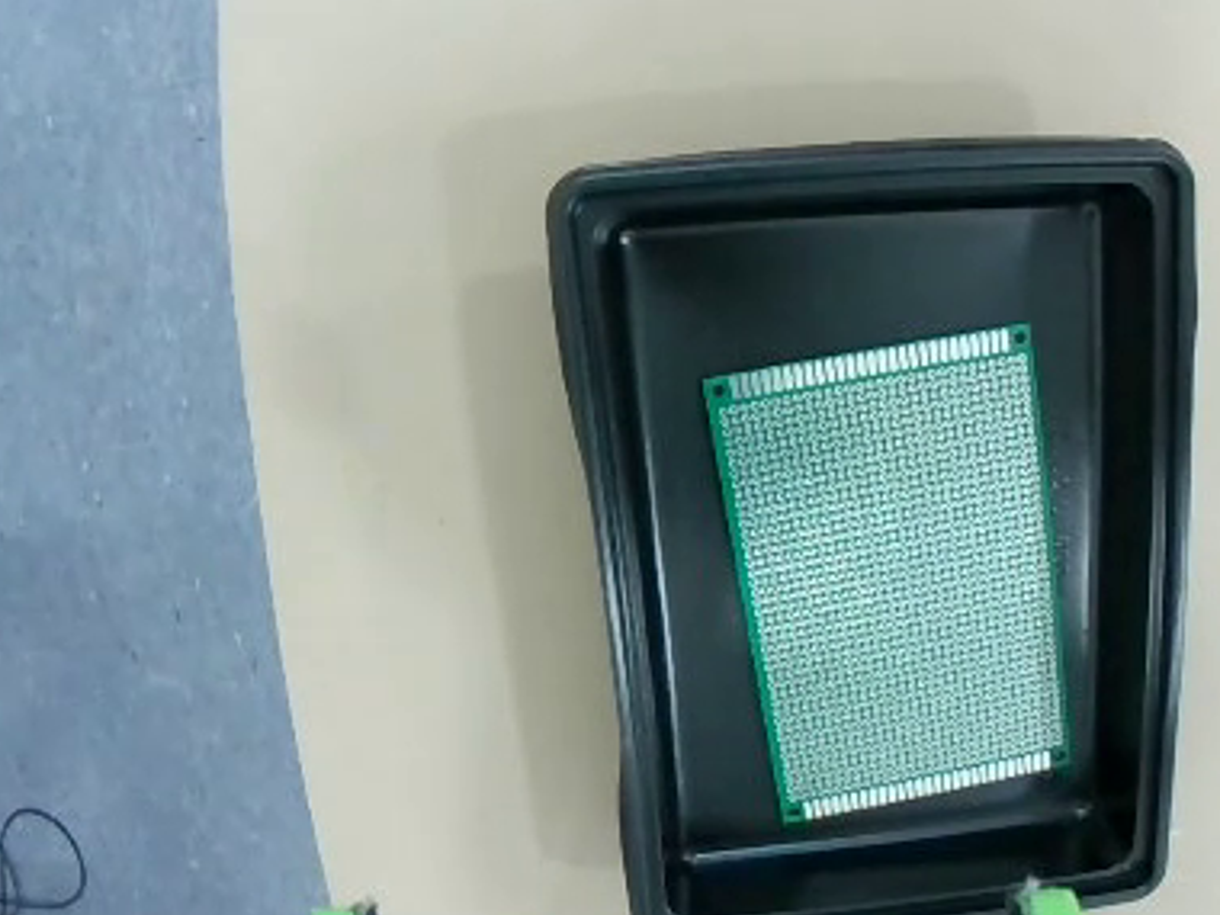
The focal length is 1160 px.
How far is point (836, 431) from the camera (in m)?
0.271
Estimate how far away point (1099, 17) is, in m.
0.247
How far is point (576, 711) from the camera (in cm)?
29.3
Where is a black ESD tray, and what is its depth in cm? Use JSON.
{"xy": [701, 264], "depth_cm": 25.7}
